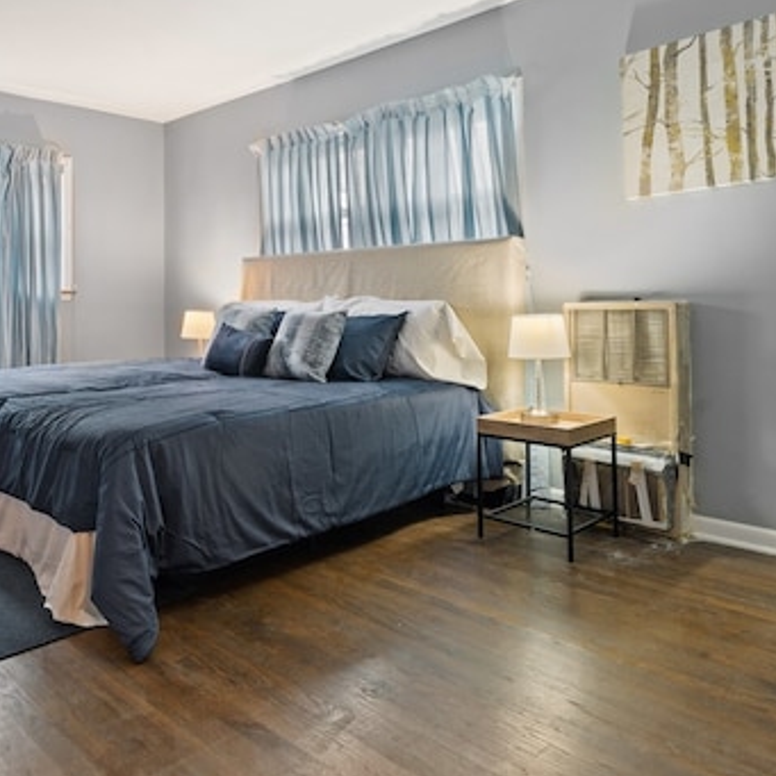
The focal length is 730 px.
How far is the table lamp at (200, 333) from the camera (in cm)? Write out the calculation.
Opposite edges: (197, 309), (197, 357)
Physical size: about 34.6 cm
Apparent size = 357 - 309 = 48 px
Depth = focal length * physical size / apparent size = 730 * 34.6 / 48 = 526.2 cm
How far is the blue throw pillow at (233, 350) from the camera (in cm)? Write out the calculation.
Opposite edges: (209, 344), (266, 361)
Physical size: about 31.1 cm
Apparent size = sqrt((266 - 209)^2 + (361 - 344)^2) = 59 px
Depth = focal length * physical size / apparent size = 730 * 31.1 / 59 = 384.8 cm
